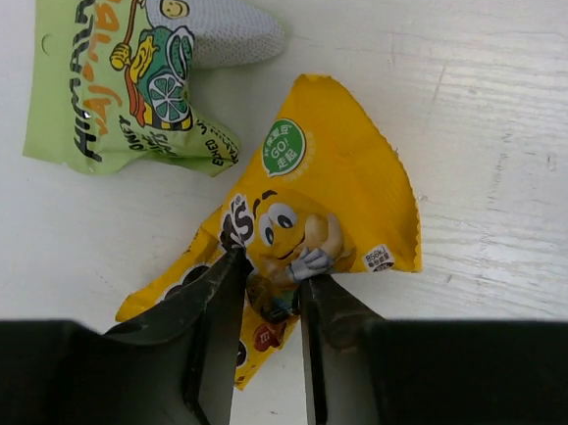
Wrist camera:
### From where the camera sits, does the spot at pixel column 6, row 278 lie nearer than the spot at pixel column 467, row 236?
nope

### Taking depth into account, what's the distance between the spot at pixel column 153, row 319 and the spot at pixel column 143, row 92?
The straight-line distance between the spot at pixel column 153, row 319 and the spot at pixel column 143, row 92 is 3.0 in.

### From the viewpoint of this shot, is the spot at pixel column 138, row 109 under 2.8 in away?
nope

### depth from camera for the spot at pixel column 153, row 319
The spot at pixel column 153, row 319 lies at roughly 3.2 in from the camera.

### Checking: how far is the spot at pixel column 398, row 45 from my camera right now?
The spot at pixel column 398, row 45 sits 4.9 in from the camera.

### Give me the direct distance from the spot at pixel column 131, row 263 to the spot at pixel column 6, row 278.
The estimated distance from the spot at pixel column 6, row 278 to the spot at pixel column 131, row 263 is 3.0 in.

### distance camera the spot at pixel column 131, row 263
Relative to the camera, the spot at pixel column 131, row 263 sits at a depth of 6.8 in.

